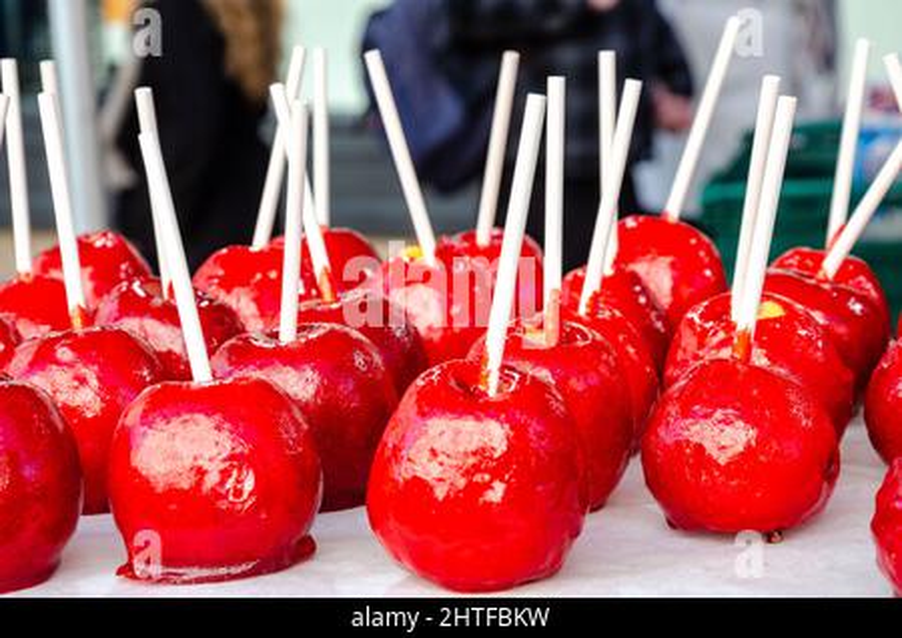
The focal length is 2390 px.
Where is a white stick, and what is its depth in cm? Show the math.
Position in the image: (514, 239)
Endpoints: (490, 392), (534, 95)
Size in the image = sqrt((534 - 490)^2 + (392 - 95)^2) = 300 px
Physical size ≈ 10.5 cm
Distance from the camera = focal length * physical size / size in the image = 2390 * 10.5 / 300 = 83.7 cm
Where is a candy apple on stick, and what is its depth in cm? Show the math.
Position in the image: (484, 450)
Endpoints: (464, 590), (532, 97)
Size in the image = sqrt((532 - 464)^2 + (590 - 97)^2) = 498 px
Physical size ≈ 17.3 cm
Distance from the camera = focal length * physical size / size in the image = 2390 * 17.3 / 498 = 83.0 cm
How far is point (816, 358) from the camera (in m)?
0.961
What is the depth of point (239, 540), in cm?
84.4
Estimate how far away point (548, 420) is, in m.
0.836
